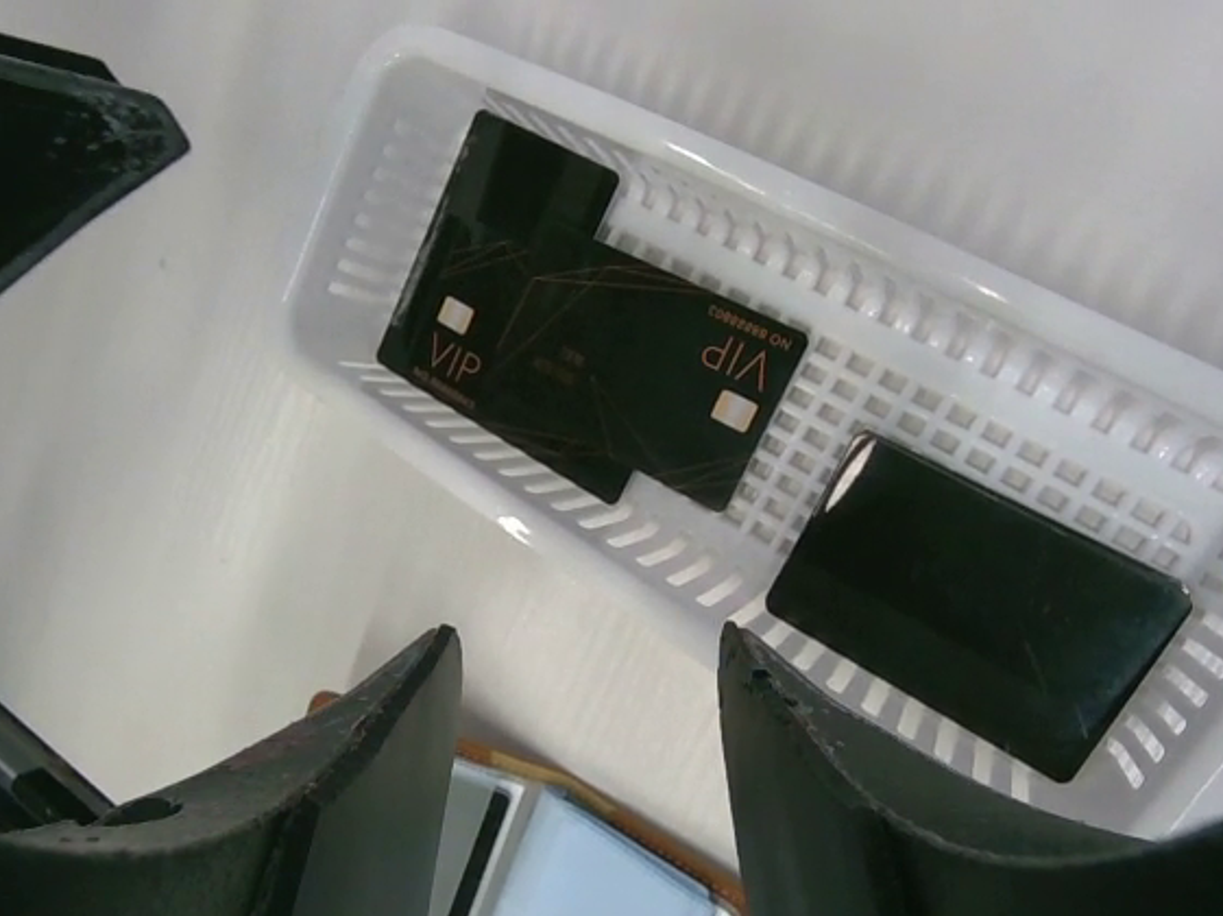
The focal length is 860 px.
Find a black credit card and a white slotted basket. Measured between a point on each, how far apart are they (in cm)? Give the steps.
Black credit card: at (607, 365), depth ≈ 25.1 cm
White slotted basket: at (1034, 398), depth ≈ 20.9 cm
Difference in the image plane ≈ 10.7 cm
Depth difference = 25.1 − 20.9 = 4.2 cm
Straight-line distance = √(difference in the image plane² + depth difference²) = √(10.7² + 4.2²) = 11.5 cm
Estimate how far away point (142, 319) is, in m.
0.338
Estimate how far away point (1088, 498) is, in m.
0.205
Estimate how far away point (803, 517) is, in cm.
23.4
